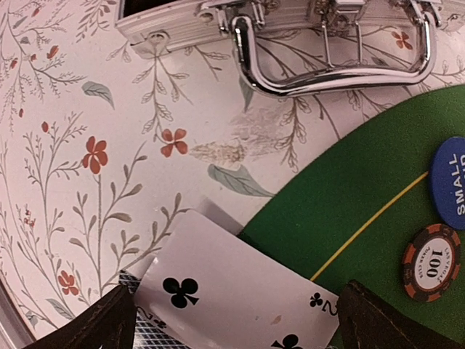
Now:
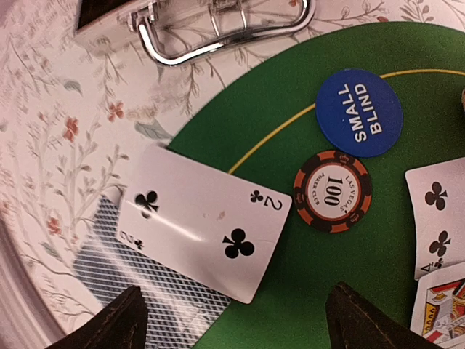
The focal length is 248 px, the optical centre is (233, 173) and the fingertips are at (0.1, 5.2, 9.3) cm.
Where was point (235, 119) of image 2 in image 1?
[352, 181]
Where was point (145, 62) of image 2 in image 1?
[220, 76]
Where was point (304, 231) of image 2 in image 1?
[403, 304]
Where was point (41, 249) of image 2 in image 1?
[48, 305]
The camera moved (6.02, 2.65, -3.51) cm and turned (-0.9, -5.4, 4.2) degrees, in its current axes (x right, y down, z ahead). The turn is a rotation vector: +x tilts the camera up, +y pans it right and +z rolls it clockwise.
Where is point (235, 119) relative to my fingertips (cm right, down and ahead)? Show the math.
Match in image 1: (352, 181)
Lens distortion: large, but it has little effect on this depth
Corrected for the turn = (352, 181) rotated by (0.9, 5.4, -4.2) degrees = (382, 167)
Disparity in x = 382 − 235 = 147 px
Pixels from centre = 382 − 233 = 149 px
Depth = (focal length × move right − pixels from centre × move ahead) / disparity = (248 × 6.02 − 149 × (-3.51)) / 147 = (1492.96 − (-522.99)) / 147 = 2015.95 / 147 = 13.7 cm
Right of the camera = (x − centre x) × depth / focal length = (235 − 233) × 13.7 / 248 = 0.1 cm
Down from the camera = (y − centre y) × depth / focal length = (119 − 173) × 13.7 / 248 = -3.0 cm
From the fingertips = (right, down, depth) − fingertips = (0.1, -3.0, 13.7) − (0.1, 5.2, 9.3) = (0.0, -8.2, 4.4) cm
If I closed now, would that point be between the fingertips? no
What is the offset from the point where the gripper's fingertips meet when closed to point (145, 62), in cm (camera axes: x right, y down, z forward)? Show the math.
Match in image 1: (220, 76)
Lens distortion: too large to triangulate
Depth by eye ≈ 14.7 cm
Right of the camera ≈ -5.9 cm
Down from the camera ≈ -7.4 cm
From the fingertips = (right, down, depth) − fingertips = (-5.9, -7.4, 14.7) − (0.1, 5.2, 9.3) = (-6.0, -12.6, 5.4) cm
If I closed now, would that point be between the fingertips? no
